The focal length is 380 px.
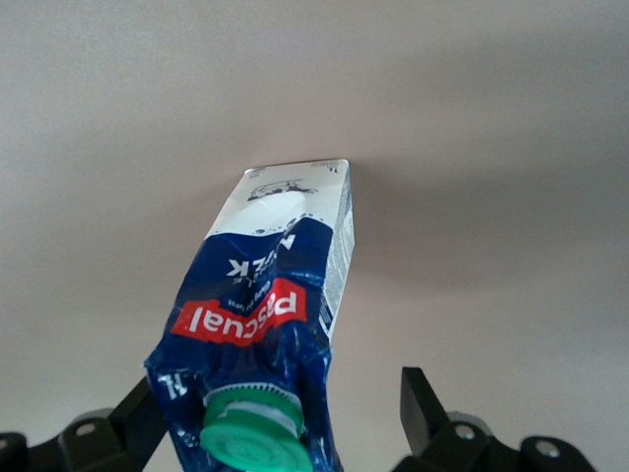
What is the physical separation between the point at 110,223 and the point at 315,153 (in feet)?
0.591

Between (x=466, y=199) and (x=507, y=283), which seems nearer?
(x=466, y=199)

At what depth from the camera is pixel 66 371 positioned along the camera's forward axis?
40.8cm

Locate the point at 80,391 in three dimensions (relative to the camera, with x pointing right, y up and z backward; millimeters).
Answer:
(-258, -171, -421)

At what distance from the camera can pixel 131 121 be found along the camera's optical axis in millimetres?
271

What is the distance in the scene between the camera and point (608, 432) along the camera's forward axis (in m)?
0.368

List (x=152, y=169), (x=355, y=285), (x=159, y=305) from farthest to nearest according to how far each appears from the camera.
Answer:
(x=159, y=305) → (x=355, y=285) → (x=152, y=169)

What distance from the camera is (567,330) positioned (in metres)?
0.316

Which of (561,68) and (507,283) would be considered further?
(507,283)

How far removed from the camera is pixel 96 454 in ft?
0.317

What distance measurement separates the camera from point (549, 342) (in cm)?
32.4

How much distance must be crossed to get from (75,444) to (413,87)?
9.44 inches

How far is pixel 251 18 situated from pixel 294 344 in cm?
20.5

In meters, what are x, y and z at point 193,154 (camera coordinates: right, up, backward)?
(-0.087, 0.059, -0.277)

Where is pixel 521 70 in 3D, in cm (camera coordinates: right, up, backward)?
(12.6, 10.0, -23.0)

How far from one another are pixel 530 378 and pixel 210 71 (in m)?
0.368

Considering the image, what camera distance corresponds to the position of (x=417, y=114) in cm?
24.8

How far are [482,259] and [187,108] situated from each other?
242 mm

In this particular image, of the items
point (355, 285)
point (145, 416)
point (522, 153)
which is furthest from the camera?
point (355, 285)

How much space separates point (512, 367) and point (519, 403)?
0.050 m

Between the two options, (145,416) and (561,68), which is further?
(561,68)

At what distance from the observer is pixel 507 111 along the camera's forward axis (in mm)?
241

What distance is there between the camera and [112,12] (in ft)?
0.783
